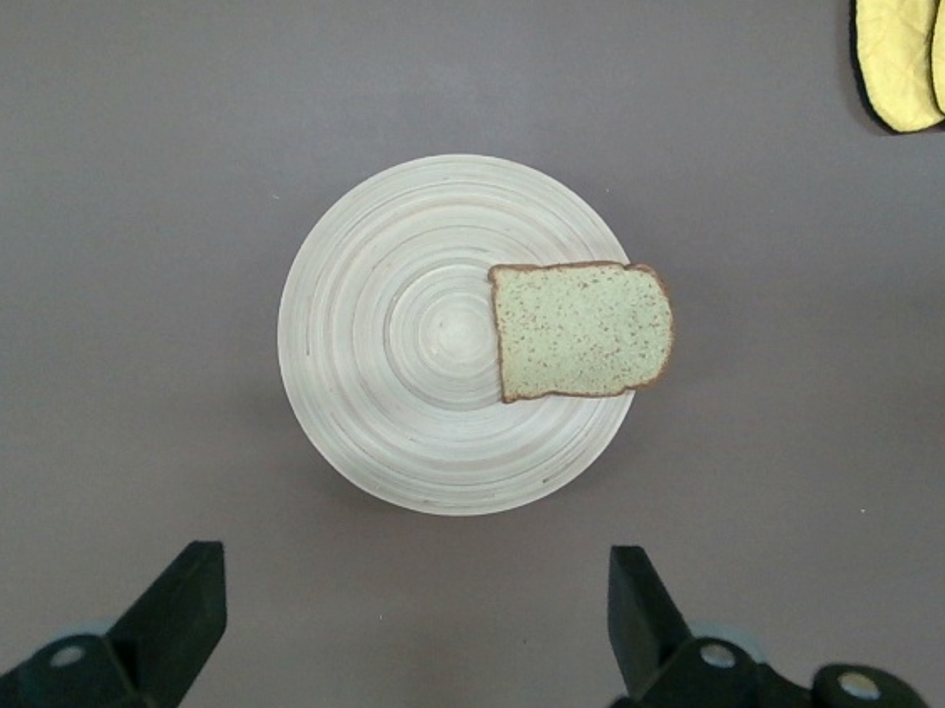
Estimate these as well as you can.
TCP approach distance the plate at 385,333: 0.39 m
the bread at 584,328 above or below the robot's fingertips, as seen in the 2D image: above
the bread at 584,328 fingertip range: 0.38 m
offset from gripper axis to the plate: 0.05 m to the left, then 0.01 m up
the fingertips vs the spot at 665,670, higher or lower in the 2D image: higher
